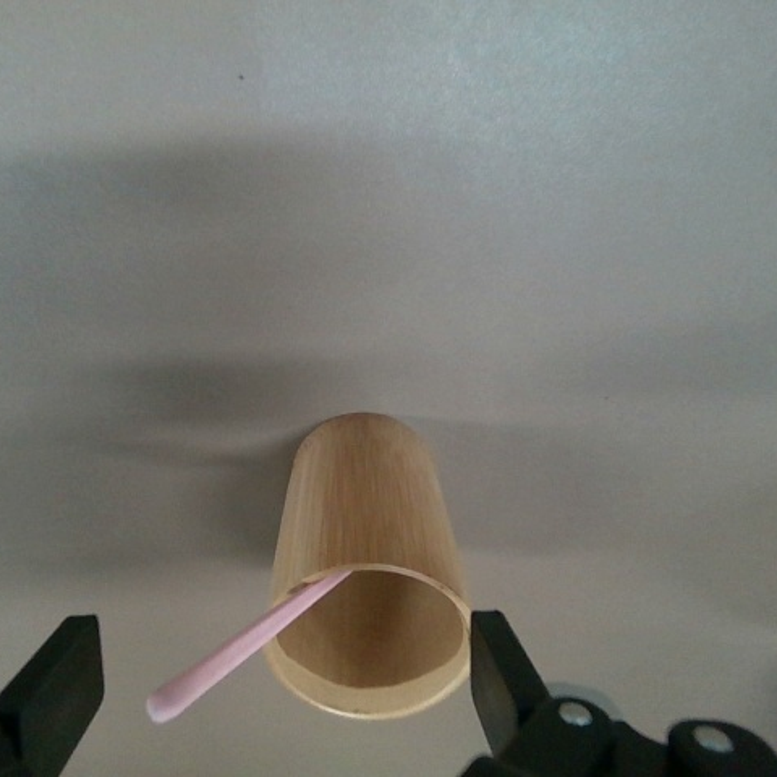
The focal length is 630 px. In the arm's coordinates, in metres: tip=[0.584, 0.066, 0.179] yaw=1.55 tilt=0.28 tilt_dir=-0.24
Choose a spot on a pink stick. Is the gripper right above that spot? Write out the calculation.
Pink stick: pixel (180, 692)
Where the gripper would land: (325, 376)
Error right in the picture ≈ -0.025 m
Error up in the picture ≈ -0.009 m
Picture right, in the arm's axes = (cos(yaw), sin(yaw)) = (cos(1.55), sin(1.55)) = (0.021, 1.000)
Picture up, in the arm's axes = (-sin(yaw), cos(yaw)) = (-1.000, 0.021)
Move = error right * picture right + error up * picture up = -0.025 * (0.021, 1.000) + (-0.009) * (-1.000, 0.021) = (0.008, -0.025) m
Target = tip + move = (0.584, 0.066) + (0.008, -0.025) = (0.592, 0.041) m
Length of the move = sqrt(0.008^2 + (-0.025)^2) = 0.026 m
Lined up (within 0.02 m)? 0.026 >= 0.02, so no
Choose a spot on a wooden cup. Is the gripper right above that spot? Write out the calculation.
Wooden cup: pixel (345, 484)
Where the gripper would land: (325, 376)
Error right in the picture ≈ 0.011 m
Error up in the picture ≈ -0.023 m
Picture right, in the arm's axes = (cos(yaw), sin(yaw)) = (cos(1.55), sin(1.55)) = (0.021, 1.000)
Picture up, in the arm's axes = (-sin(yaw), cos(yaw)) = (-1.000, 0.021)
Move = error right * picture right + error up * picture up = 0.011 * (0.021, 1.000) + (-0.023) * (-1.000, 0.021) = (0.023, 0.011) m
Target = tip + move = (0.584, 0.066) + (0.023, 0.011) = (0.607, 0.077) m
Length of the move = sqrt(0.023^2 + 0.011^2) = 0.025 m
Lined up (within 0.02 m)? 0.025 >= 0.02, so no
